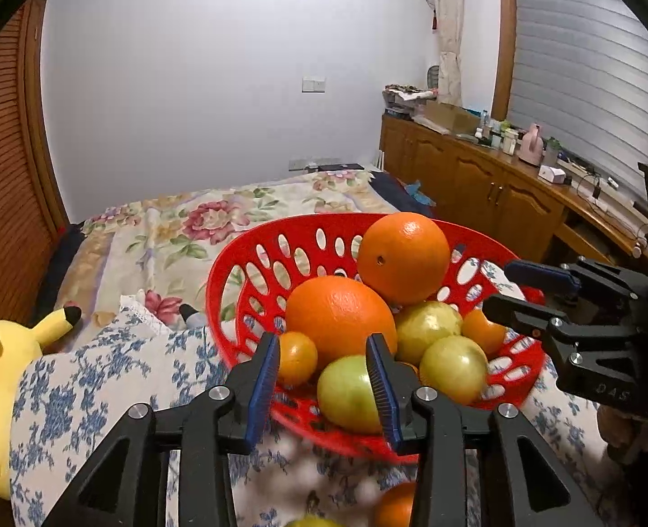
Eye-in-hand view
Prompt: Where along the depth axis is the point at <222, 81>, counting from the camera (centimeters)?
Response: around 140.0 cm

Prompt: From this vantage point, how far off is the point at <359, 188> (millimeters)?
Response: around 1192 mm

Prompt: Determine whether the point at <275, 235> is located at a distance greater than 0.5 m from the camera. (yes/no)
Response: no

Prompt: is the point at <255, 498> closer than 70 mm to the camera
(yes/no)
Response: no

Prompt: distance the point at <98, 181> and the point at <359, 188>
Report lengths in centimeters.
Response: around 175.1 cm

